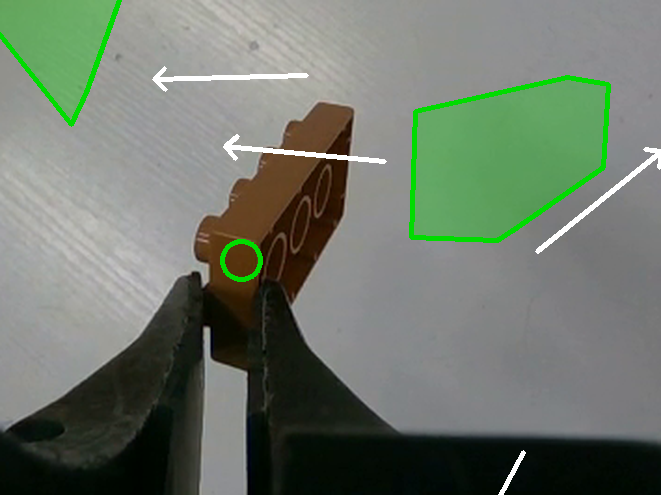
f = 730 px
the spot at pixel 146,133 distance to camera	32 cm.
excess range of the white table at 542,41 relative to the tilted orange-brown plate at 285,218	16 cm.
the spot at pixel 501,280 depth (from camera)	32 cm.
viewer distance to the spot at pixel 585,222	31 cm.
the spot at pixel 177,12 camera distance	32 cm.
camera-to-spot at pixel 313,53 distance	32 cm.
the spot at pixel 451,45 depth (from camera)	31 cm.
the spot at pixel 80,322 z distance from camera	33 cm.
